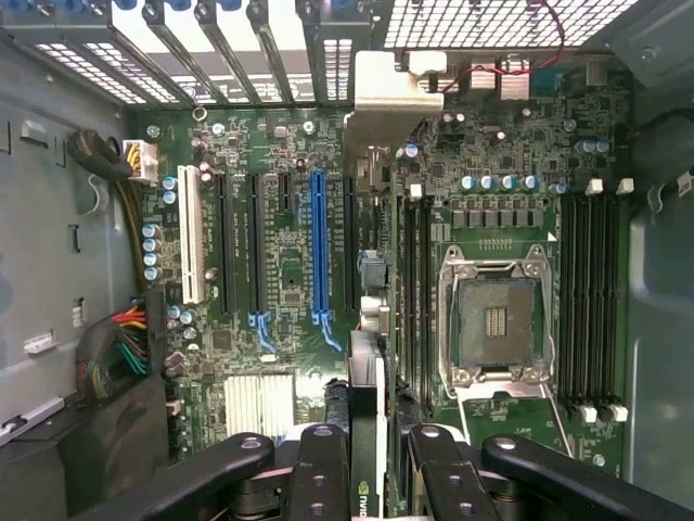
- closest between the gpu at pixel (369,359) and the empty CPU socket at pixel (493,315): The gpu
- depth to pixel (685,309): 9.5 inches
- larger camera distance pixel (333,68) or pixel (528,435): Pixel (528,435)
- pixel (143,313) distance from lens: 10.2 inches
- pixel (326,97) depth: 10.1 inches
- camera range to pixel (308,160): 10.9 inches
